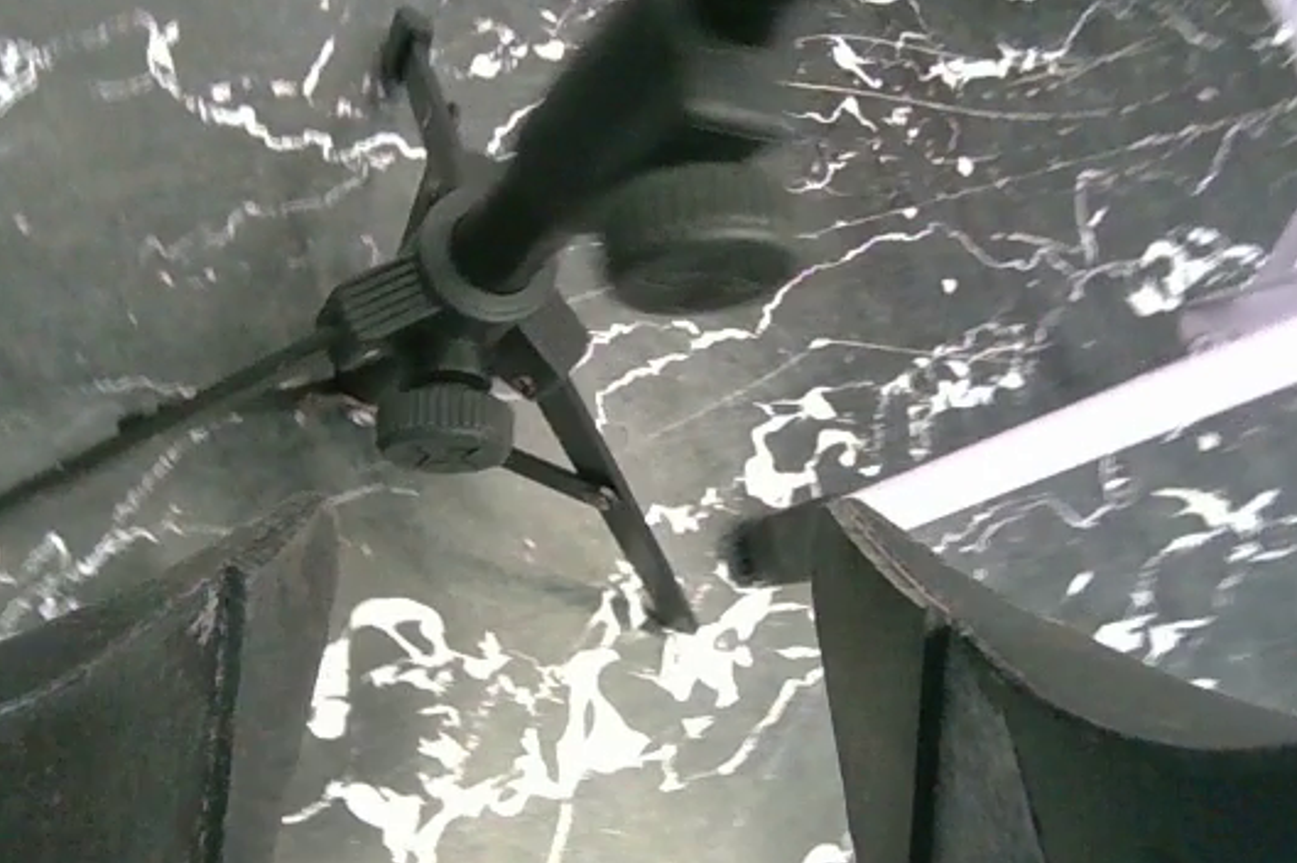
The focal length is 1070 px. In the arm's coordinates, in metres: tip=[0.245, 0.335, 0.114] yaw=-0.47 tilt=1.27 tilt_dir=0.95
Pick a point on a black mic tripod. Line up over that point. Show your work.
Black mic tripod: at (447, 322)
Where the gripper would land: (393, 619)
Offset right in the image ≈ -0.016 m (measured parallel to the ground, though from here the point appears right of the landing spot)
Offset up in the image ≈ 0.032 m
Image right, in the arm's axes = (cos(yaw), sin(yaw)) = (cos(-0.47), sin(-0.47)) = (0.892, -0.453)
Image up, in the arm's axes = (-sin(yaw), cos(yaw)) = (0.453, 0.892)
Move = offset right * image right + offset up * image up = -0.016 * (0.892, -0.453) + 0.032 * (0.453, 0.892) = (0.000, 0.036) m
Target = tip + move = (0.245, 0.335) + (0.000, 0.036) = (0.245, 0.371) m
Distance to move = sqrt(0.000^2 + 0.036^2) = 0.036 m
Already lined up (within 0.02 m)? 0.036 >= 0.02, so no
